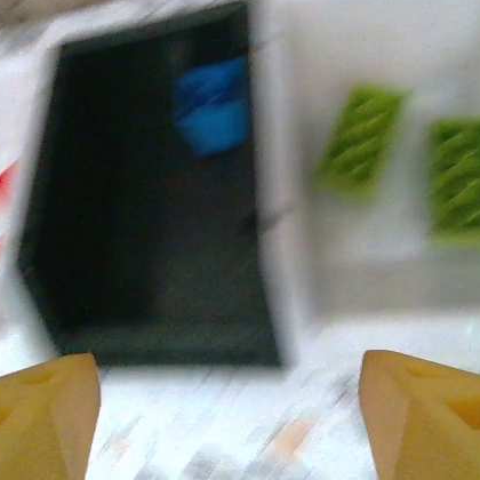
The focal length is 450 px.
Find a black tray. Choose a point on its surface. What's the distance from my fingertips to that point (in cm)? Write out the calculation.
Where the fingertips would meet: at (229, 375), depth ≈ 9.3 cm
Black tray: at (142, 229), depth ≈ 28.0 cm
Ahead = object depth - fingertip depth = 28.0 - 9.3 = 18.7 cm
Right of the fingertips ≈ -5.2 cm
Down from the fingertips ≈ -2.1 cm
Total distance = √(ahead² + right² + down²) = √(18.7² + (-5.2)² + (-2.1)²) = 19.5 cm
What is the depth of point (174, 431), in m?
0.232
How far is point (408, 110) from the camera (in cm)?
25.9
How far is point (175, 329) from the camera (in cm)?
20.6
